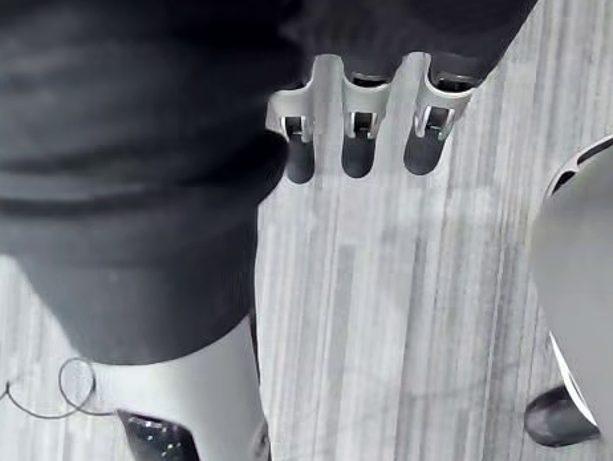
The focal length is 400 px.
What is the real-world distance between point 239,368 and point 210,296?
2.0cm

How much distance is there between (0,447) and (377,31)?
175.9cm

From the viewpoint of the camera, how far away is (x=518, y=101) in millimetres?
565

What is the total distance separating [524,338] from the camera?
21.85 inches

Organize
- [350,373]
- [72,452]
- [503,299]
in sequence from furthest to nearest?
1. [72,452]
2. [350,373]
3. [503,299]

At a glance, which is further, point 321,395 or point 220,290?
point 321,395

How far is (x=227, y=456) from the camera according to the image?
0.285ft

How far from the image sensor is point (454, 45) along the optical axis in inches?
3.48

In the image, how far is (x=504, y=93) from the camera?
0.57 meters

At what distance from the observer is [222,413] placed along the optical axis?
0.08 meters

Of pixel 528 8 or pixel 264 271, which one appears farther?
pixel 264 271

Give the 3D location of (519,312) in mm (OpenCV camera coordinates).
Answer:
(308, 121, 559)

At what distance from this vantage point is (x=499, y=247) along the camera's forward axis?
0.57 metres

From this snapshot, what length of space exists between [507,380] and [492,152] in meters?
0.34

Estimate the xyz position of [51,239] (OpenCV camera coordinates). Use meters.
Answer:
(-0.037, 0.001, 0.060)

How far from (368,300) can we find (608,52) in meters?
0.51

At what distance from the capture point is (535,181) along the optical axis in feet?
1.80

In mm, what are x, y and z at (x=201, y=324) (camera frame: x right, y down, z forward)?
(-19, 17, 72)

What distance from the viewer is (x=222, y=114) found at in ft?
0.20

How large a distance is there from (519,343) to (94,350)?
614 mm

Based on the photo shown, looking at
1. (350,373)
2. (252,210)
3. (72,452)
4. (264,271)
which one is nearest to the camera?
(252,210)

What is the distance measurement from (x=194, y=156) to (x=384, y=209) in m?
0.63

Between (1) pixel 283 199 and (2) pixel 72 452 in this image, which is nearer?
(1) pixel 283 199
